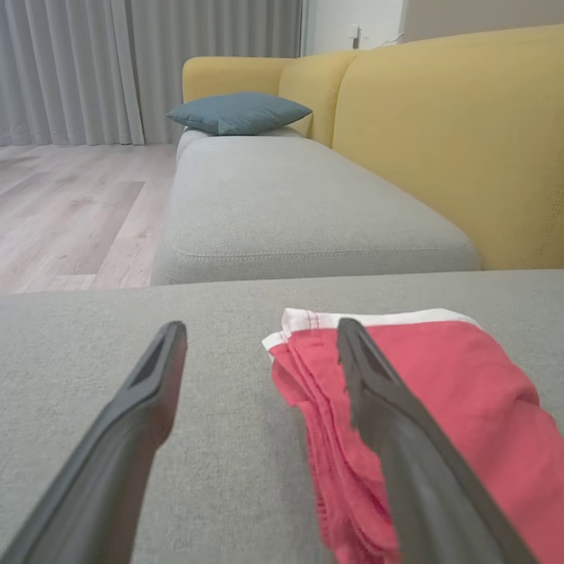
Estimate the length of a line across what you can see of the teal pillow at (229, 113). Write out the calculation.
Actual size ~ 63.9 cm
Opposite edges: (168, 113), (309, 113)
Size in the image = 309 - 168 = 141 px
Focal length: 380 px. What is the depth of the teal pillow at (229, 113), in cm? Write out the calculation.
Depth = focal length * actual size / size in the image = 380 * 63.9 / 141 = 172.2 cm
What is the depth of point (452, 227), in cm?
69.1
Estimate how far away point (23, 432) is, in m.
0.239
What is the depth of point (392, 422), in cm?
7.4
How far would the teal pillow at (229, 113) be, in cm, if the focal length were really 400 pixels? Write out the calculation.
Depth = focal length * actual size / size in the image = 400 * 63.9 / 141 = 181.3 cm
